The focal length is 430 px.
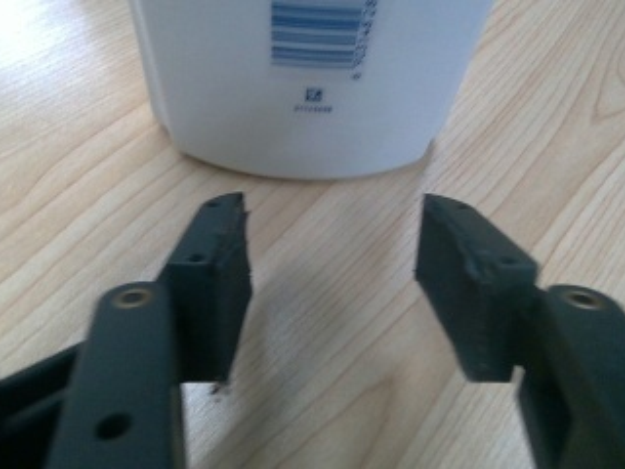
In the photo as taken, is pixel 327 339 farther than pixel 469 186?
No

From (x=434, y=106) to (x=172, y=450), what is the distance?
4.65 inches

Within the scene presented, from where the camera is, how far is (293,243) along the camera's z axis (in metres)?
0.137

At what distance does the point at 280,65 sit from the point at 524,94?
12.0 cm

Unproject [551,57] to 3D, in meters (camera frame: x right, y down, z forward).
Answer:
(0.106, -0.079, 0.189)

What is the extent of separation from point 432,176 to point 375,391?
0.257 feet

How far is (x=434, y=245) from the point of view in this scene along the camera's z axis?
0.318 ft

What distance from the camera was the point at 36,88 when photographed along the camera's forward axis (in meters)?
0.157

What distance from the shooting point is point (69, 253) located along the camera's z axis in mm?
129

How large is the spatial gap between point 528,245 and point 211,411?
11.4 cm

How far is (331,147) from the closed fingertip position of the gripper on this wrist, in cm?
3.6

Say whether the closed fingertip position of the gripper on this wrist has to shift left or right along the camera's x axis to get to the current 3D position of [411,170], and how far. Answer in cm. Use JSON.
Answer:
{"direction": "right", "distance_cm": 2.7}

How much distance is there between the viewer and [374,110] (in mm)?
122

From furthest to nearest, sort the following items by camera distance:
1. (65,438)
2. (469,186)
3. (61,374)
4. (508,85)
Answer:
1. (508,85)
2. (469,186)
3. (61,374)
4. (65,438)

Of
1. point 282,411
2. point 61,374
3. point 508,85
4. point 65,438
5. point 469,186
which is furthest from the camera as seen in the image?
point 508,85

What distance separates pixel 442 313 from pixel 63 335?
10.3 cm

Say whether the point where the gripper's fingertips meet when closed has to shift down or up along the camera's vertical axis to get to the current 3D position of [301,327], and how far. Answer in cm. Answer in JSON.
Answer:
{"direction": "down", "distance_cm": 2.5}

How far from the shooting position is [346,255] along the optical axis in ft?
0.450

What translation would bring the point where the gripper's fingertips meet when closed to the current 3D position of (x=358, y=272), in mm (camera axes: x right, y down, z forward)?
(6, 10, 23)

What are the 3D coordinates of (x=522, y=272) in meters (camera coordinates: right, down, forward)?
(0.036, 0.007, 0.074)

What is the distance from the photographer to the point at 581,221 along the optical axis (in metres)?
0.150

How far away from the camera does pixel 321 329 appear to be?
126mm

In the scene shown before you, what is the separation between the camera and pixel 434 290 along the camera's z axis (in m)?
0.098

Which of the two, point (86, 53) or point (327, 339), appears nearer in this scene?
point (327, 339)

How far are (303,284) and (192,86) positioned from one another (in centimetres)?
6.6

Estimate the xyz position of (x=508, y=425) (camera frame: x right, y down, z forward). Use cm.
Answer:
(5.5, 5.3, 11.8)

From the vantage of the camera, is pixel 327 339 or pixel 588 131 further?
pixel 588 131
